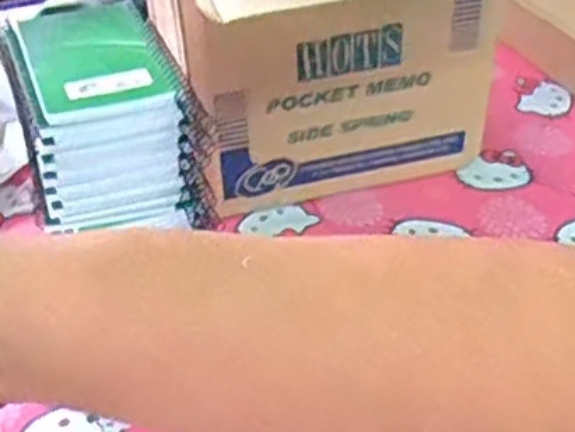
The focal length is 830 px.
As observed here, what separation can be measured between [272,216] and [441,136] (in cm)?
19.3

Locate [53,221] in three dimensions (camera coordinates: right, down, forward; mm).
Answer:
(-144, 3, 516)

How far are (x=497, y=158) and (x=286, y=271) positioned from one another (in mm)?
691

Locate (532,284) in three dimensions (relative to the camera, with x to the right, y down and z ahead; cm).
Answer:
(7.5, 2.1, 25.1)

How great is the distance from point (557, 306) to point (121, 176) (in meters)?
0.325

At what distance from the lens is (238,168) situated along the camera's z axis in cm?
79.1

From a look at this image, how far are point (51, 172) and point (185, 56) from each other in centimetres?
25.3

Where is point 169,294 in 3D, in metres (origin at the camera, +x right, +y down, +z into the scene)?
(-0.033, 0.022, 0.234)

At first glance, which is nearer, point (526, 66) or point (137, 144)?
point (137, 144)

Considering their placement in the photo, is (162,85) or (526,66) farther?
(526,66)

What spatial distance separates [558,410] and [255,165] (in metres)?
0.573

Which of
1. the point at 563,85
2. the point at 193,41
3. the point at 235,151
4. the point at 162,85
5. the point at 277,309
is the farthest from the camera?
the point at 563,85

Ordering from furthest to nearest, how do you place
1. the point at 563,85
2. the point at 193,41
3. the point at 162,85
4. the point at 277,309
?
1. the point at 563,85
2. the point at 193,41
3. the point at 162,85
4. the point at 277,309

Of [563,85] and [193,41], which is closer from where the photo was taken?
[193,41]

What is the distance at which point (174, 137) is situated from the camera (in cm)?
50.7

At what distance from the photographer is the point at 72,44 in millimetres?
533

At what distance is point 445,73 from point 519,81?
0.247m

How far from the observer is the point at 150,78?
1.669ft

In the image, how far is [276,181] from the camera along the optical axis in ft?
2.681

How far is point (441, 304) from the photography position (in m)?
0.247

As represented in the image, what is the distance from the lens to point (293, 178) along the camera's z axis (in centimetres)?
83.3

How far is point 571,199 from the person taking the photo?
0.839 m

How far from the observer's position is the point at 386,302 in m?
0.244
